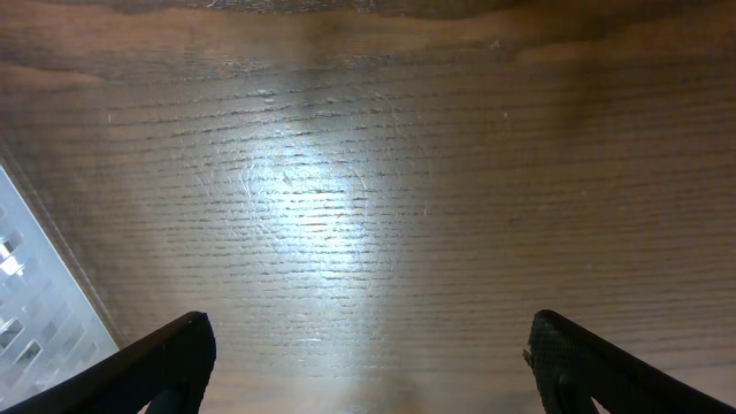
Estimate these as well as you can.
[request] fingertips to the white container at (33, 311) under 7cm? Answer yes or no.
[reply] no
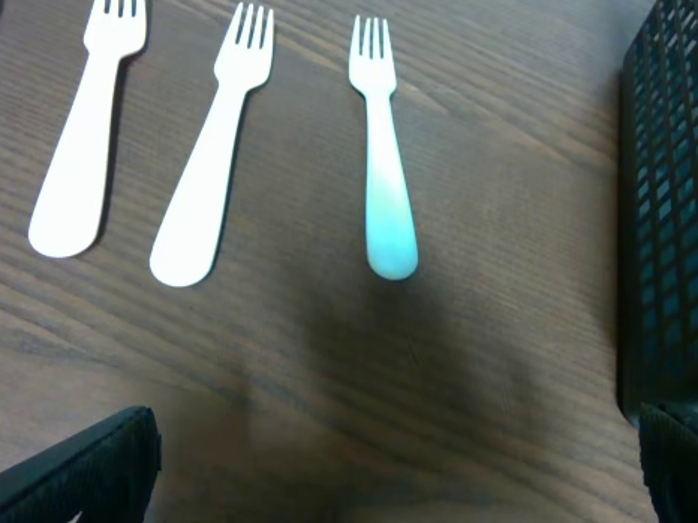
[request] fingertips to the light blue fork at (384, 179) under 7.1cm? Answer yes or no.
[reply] no
